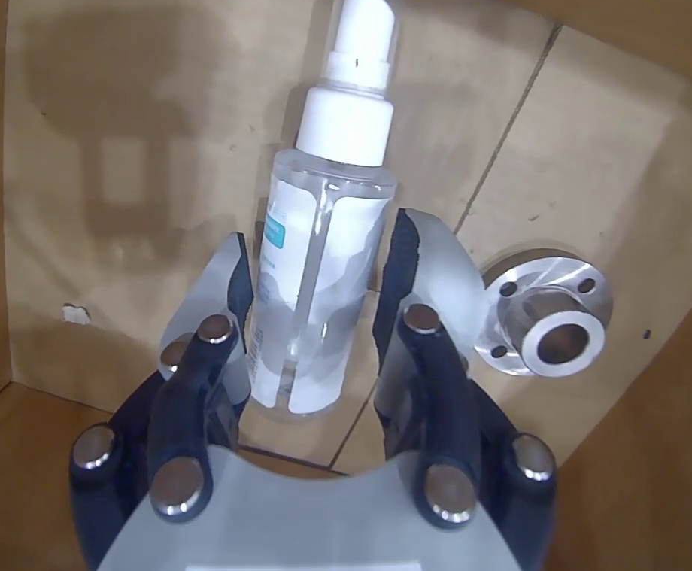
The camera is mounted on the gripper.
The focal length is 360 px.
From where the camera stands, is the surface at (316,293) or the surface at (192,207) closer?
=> The surface at (316,293)
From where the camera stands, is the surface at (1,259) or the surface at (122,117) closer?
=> The surface at (122,117)
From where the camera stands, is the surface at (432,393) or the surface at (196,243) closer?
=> The surface at (432,393)
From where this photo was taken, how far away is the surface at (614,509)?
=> 6.6 inches
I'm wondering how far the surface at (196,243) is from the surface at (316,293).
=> 2.4 inches
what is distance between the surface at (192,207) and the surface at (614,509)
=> 8.7 inches
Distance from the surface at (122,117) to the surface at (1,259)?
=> 3.4 inches
